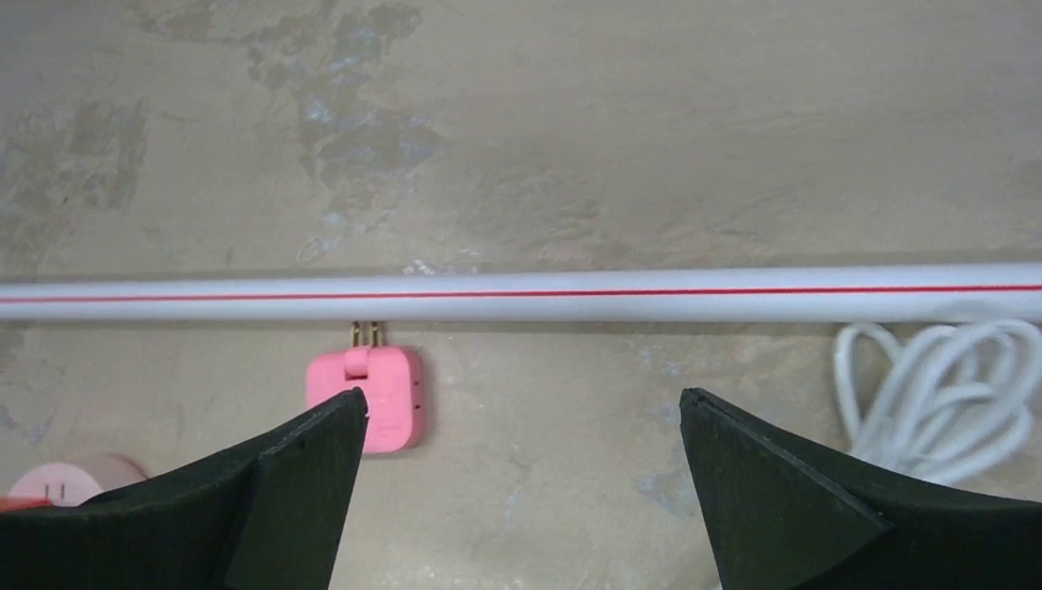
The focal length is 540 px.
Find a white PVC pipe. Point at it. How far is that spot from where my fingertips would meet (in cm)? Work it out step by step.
Where the fingertips would meet: pixel (524, 397), depth ≈ 14.8 cm
White PVC pipe: pixel (956, 291), depth ≈ 21.5 cm
Ahead = object depth - fingertip depth = 21.5 - 14.8 = 6.7 cm
Right of the fingertips ≈ 17.5 cm
Down from the fingertips ≈ -3.0 cm
Straight-line distance = sqrt(ahead^2 + right^2 + down^2) = sqrt(6.7^2 + 17.5^2 + (-3.0)^2) = 19.0 cm
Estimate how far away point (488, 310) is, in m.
0.271
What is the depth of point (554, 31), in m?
0.303
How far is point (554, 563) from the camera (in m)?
0.268
